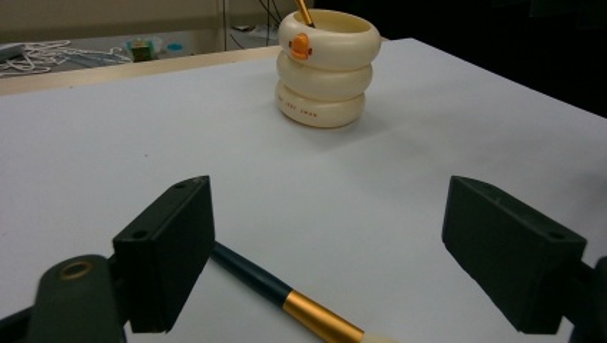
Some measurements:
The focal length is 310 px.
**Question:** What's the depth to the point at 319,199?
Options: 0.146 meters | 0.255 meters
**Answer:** 0.255 meters

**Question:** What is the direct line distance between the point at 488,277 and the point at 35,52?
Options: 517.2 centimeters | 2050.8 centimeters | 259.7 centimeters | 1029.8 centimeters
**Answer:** 259.7 centimeters

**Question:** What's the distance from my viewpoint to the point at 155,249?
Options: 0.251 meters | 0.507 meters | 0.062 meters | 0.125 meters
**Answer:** 0.062 meters

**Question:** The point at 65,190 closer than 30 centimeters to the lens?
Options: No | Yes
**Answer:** Yes

